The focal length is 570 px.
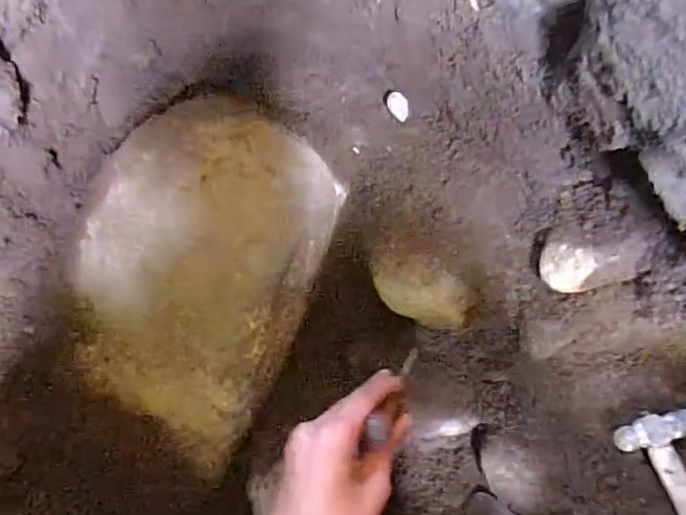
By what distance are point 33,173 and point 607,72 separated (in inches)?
19.56

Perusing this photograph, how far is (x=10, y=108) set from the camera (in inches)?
18.14

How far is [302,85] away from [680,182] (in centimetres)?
37.1

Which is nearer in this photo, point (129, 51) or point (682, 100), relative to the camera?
point (682, 100)

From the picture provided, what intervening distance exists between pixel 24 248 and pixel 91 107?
0.15 meters

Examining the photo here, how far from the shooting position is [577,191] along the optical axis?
548mm

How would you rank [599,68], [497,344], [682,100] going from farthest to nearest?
[497,344], [599,68], [682,100]

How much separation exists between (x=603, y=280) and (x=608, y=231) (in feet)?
0.15

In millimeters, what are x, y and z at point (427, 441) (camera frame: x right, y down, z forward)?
(94, 206, 639)

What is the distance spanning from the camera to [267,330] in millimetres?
510

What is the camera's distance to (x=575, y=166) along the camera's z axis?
0.53m

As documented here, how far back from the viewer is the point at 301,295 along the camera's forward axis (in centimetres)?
54.3

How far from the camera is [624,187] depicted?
0.52 meters

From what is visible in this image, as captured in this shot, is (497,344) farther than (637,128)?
Yes

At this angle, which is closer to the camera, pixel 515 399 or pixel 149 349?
pixel 149 349

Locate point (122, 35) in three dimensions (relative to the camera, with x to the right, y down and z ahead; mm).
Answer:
(-205, -206, 523)

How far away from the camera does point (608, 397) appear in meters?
0.57

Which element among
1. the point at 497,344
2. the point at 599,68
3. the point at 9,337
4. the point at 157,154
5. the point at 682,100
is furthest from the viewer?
the point at 497,344

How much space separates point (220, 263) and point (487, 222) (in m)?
0.26

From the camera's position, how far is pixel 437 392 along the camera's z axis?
2.095 ft

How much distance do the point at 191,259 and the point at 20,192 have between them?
18.3 cm

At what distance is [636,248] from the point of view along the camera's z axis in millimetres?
500

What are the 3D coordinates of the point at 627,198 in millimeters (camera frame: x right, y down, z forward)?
(256, -53, 519)
